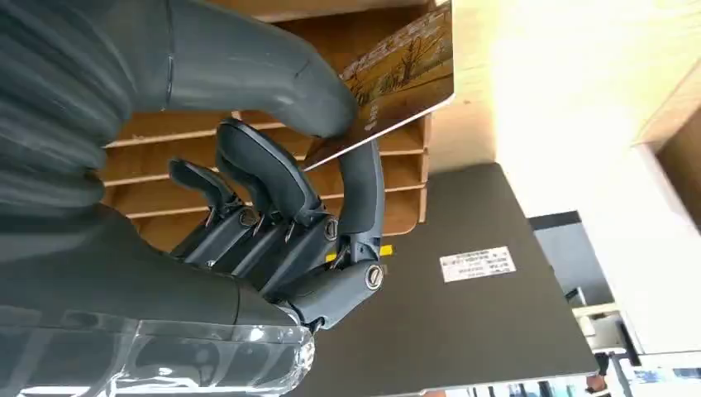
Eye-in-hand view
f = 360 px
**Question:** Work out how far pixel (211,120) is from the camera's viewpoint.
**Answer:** The range from the camera to pixel (211,120) is 190 mm.

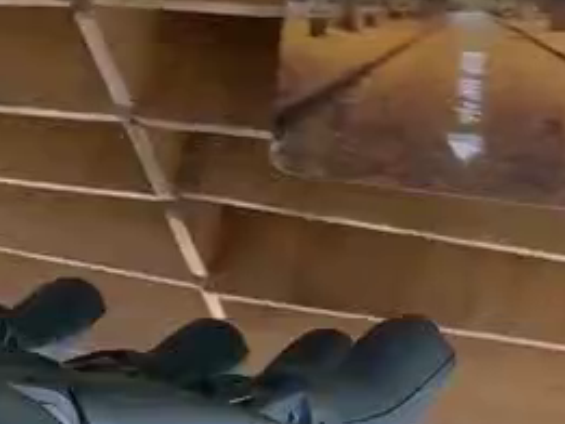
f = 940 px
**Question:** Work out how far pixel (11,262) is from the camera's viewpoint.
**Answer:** The range from the camera to pixel (11,262) is 246 mm.

